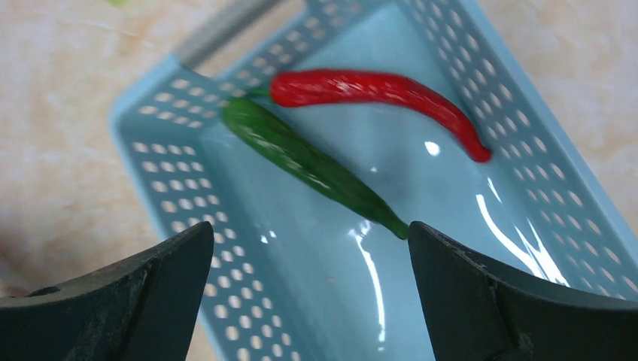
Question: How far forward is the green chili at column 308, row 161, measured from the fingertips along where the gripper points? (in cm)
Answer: Roughly 8.3 cm.

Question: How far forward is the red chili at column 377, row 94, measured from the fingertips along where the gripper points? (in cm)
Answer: Roughly 10.0 cm.

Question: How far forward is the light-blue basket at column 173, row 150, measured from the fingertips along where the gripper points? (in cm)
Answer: Roughly 9.0 cm.

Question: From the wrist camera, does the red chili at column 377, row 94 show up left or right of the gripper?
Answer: I'd say right.

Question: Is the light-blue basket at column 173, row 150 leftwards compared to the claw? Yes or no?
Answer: yes

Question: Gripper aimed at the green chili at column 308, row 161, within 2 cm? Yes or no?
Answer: no

